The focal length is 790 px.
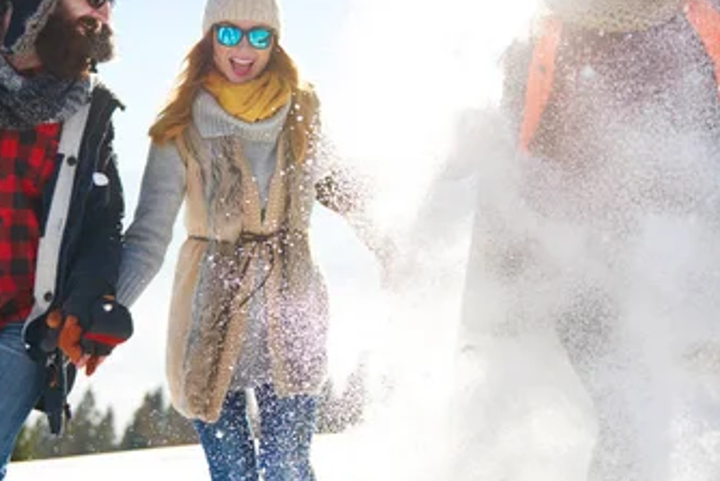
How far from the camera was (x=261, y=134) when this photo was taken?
2832 millimetres

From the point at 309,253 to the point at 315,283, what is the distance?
0.37 ft

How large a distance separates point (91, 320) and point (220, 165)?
71 centimetres

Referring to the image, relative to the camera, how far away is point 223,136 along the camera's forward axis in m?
2.85

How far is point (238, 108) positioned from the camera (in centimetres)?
280

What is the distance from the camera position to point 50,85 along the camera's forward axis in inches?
99.7

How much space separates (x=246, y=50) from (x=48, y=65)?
0.65m

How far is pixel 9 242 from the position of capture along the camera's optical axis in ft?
8.28

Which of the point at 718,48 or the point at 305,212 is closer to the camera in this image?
the point at 718,48

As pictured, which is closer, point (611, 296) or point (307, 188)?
point (611, 296)

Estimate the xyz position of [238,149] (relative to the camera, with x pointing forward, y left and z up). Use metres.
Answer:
(2.84, 0.43, 0.32)

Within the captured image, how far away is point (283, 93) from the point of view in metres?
2.88

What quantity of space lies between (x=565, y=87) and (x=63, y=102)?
61.8 inches

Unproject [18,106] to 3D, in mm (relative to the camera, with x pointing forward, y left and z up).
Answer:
(2451, 1023, 403)

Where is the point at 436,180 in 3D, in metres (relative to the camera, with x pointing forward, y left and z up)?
(2.85, -0.28, 0.22)

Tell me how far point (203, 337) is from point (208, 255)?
0.94 ft

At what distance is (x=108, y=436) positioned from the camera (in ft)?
146

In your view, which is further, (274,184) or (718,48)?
(274,184)

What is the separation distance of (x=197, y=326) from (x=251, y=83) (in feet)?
2.88

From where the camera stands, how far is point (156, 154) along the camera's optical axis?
9.43ft

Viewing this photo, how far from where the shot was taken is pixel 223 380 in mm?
2740
